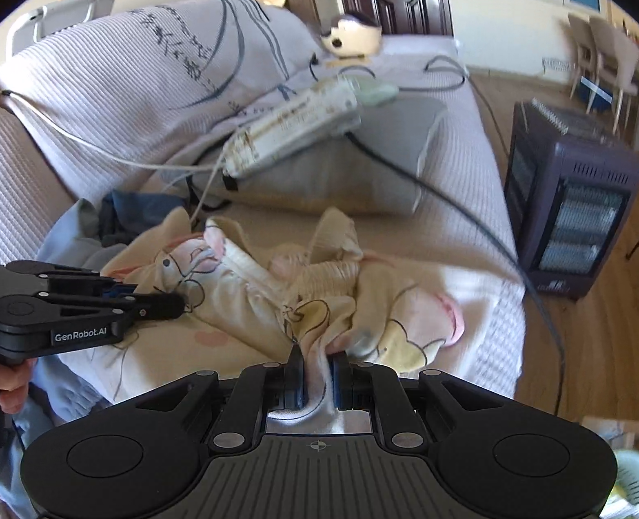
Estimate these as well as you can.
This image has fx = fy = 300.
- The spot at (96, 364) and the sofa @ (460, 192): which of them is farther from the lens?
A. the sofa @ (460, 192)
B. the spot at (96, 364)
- A
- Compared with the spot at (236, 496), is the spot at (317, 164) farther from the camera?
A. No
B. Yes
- B
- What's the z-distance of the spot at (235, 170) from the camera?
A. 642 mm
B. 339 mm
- B
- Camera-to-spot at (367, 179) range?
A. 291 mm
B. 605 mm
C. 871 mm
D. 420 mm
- A
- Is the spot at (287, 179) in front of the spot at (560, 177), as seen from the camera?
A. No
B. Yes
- B
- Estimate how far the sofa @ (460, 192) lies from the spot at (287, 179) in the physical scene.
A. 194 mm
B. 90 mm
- A
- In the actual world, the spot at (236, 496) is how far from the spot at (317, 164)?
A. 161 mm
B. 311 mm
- B
